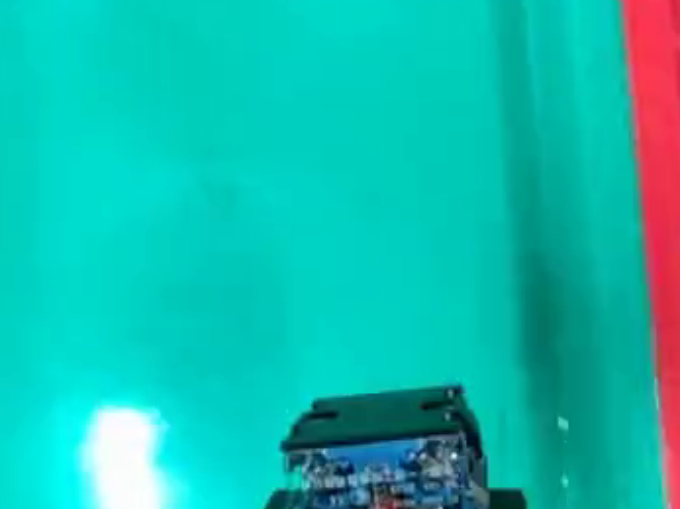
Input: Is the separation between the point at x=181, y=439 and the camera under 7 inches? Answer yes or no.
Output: No
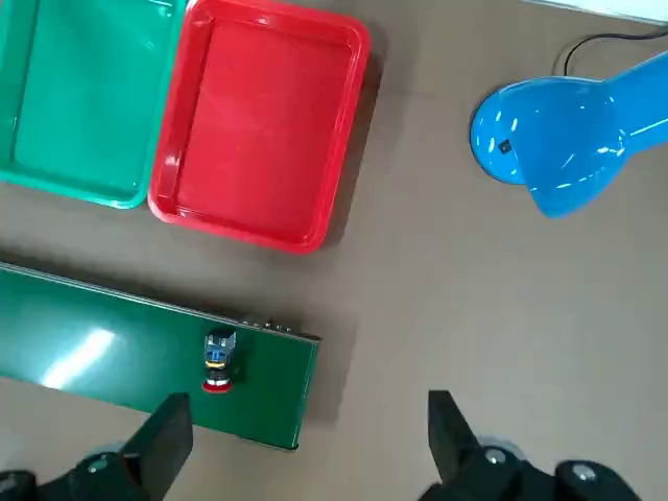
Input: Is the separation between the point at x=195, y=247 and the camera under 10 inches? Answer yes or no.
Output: No
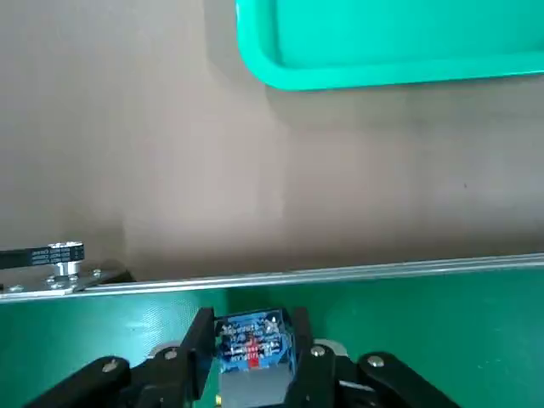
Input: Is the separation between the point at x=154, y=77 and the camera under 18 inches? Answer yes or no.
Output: Yes
